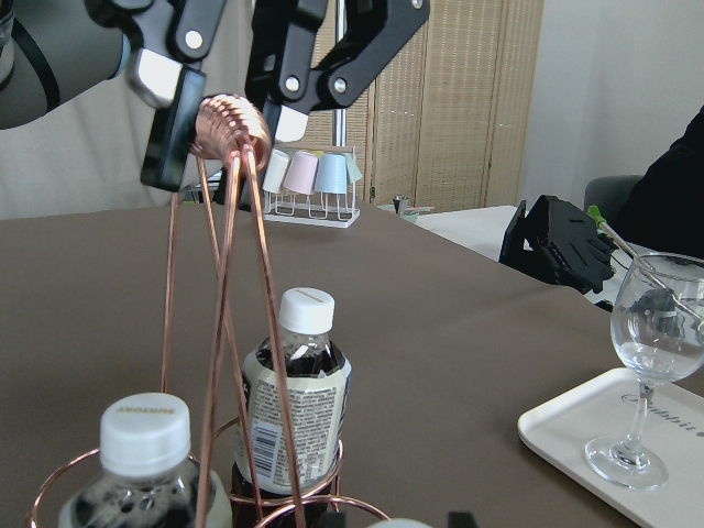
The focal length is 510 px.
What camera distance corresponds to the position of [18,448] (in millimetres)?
468

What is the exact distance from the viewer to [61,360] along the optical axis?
2.001 feet

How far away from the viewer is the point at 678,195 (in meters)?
1.38

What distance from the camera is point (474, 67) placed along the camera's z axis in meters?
2.31

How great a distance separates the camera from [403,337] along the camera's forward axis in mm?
693

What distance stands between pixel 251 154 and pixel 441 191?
2381mm

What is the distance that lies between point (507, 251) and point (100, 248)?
796mm

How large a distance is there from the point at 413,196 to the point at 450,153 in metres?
0.27

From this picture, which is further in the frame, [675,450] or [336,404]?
[675,450]

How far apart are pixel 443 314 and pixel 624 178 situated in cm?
126.6

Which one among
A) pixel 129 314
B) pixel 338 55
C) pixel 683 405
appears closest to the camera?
pixel 338 55

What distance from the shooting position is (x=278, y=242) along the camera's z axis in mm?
1061

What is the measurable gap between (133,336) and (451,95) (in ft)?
6.51

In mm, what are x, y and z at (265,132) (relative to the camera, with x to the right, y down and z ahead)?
(-25, -37, 145)

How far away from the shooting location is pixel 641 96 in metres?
2.62

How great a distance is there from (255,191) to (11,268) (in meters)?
0.92

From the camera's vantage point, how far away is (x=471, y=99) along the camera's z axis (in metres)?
2.36

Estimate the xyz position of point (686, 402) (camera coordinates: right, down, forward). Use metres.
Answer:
(0.367, 0.154, 0.558)

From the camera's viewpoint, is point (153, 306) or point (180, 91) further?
point (153, 306)

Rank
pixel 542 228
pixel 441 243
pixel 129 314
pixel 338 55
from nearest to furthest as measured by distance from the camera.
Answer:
pixel 338 55, pixel 129 314, pixel 542 228, pixel 441 243

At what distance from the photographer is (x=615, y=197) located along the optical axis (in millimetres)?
1672

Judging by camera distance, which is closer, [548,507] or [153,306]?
[548,507]

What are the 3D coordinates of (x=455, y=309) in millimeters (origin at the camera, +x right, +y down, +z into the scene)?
(157, 72, 779)
